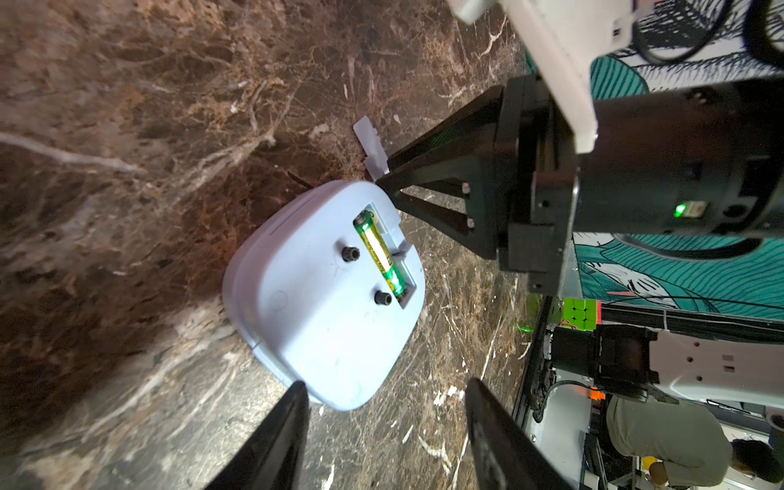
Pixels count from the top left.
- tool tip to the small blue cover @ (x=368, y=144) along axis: 13.4 centimetres.
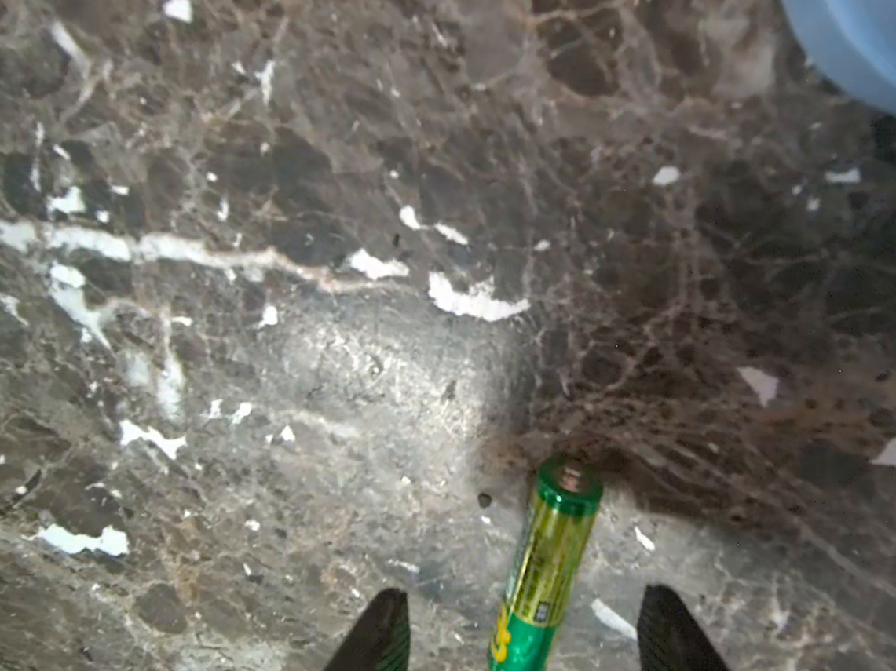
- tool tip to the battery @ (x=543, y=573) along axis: 1.2 centimetres.
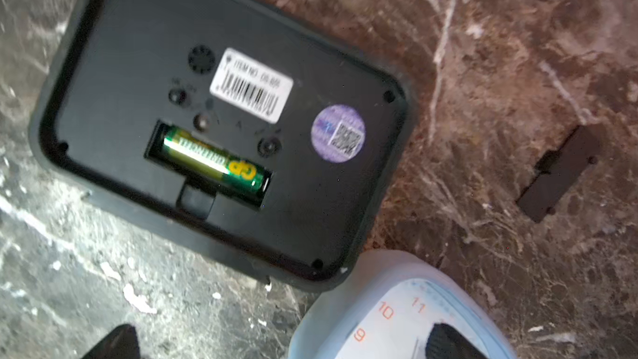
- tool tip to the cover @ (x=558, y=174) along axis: 9.4 centimetres.
